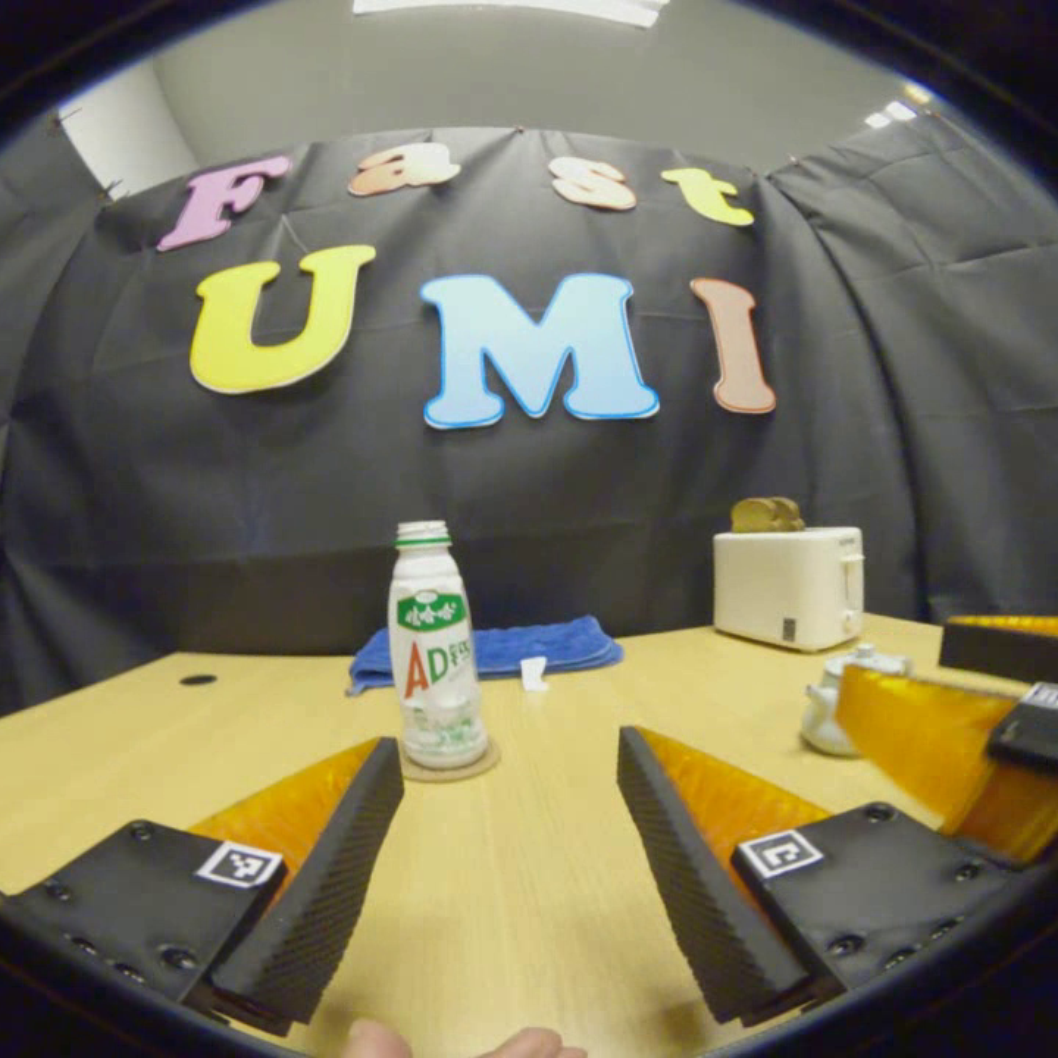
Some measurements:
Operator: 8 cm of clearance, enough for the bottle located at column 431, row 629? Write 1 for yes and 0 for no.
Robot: 1
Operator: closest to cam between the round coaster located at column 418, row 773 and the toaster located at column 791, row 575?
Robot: round coaster
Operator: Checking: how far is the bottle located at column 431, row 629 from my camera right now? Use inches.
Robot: 13.0
